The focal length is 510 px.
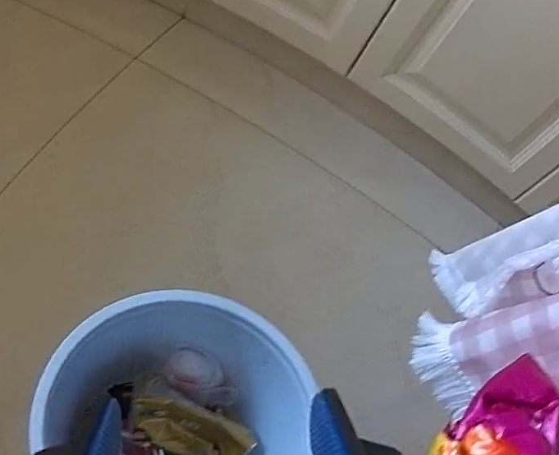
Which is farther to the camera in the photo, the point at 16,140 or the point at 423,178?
the point at 423,178

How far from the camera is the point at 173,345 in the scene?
1.582 feet

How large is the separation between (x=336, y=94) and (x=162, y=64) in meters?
0.331

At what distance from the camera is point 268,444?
48.0cm

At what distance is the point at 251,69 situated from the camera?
0.951 meters

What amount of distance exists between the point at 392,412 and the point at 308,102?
582 millimetres

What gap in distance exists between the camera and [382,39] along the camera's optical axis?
80.6 cm

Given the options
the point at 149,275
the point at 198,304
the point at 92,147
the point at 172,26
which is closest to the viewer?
the point at 198,304

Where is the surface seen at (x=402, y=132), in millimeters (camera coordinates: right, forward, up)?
(241, 954, 185)

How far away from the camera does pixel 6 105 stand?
0.728 meters

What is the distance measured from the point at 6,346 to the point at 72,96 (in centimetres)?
43.2

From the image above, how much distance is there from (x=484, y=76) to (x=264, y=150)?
1.312 feet

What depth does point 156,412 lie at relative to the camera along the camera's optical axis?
1.547 ft

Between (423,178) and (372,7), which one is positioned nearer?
(372,7)

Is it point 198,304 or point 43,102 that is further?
point 43,102

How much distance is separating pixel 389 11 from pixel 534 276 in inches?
24.11

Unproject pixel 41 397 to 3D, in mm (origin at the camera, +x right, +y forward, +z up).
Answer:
(-177, 334, -126)

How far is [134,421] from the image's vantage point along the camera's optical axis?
47.2 centimetres

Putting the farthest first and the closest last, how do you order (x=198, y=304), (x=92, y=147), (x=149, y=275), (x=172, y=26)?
(x=172, y=26)
(x=92, y=147)
(x=149, y=275)
(x=198, y=304)

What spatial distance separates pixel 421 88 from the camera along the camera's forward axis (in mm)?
849

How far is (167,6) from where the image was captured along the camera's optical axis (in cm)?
95.1

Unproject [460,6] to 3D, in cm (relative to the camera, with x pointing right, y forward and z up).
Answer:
(28.8, 69.9, 34.4)

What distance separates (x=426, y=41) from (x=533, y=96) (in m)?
0.198
